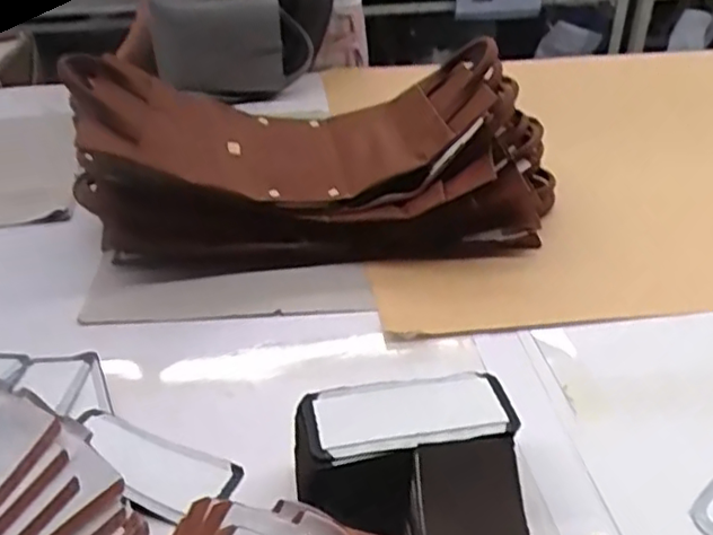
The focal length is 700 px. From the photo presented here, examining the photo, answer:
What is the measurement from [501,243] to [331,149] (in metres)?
0.27

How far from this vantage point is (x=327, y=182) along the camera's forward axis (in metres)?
1.02

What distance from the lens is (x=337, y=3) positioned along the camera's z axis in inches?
43.51

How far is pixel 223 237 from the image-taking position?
88.4 cm

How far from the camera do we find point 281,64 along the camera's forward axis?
3.915 feet

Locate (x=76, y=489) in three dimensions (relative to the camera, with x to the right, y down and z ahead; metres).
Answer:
(-0.219, 0.173, 0.546)

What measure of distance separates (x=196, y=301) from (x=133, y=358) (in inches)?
3.84

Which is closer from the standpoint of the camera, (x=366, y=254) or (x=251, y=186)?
(x=366, y=254)

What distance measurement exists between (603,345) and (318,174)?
47.7cm

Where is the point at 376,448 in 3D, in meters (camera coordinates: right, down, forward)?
(0.015, 0.138, 0.534)

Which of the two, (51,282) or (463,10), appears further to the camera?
(463,10)

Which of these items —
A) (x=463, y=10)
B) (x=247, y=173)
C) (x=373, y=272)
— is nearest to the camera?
(x=373, y=272)

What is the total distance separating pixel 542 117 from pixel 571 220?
0.15 m

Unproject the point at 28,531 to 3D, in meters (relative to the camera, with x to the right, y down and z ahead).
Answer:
(-0.236, 0.190, 0.504)

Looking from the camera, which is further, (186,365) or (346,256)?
(346,256)

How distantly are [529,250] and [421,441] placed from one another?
424 mm

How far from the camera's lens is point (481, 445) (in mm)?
528

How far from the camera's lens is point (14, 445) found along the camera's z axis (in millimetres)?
532

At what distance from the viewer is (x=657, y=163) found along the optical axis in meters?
0.94

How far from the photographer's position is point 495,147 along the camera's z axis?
2.643ft

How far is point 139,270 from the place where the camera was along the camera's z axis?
90.1 cm

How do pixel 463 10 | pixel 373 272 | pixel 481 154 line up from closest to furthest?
pixel 481 154 < pixel 373 272 < pixel 463 10

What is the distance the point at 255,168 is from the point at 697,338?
60.0 centimetres
